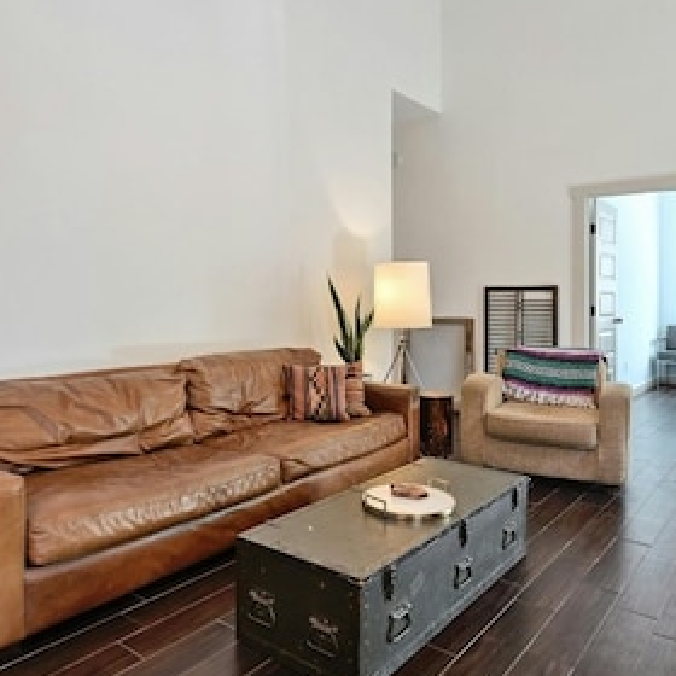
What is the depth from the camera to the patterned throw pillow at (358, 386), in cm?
389.2
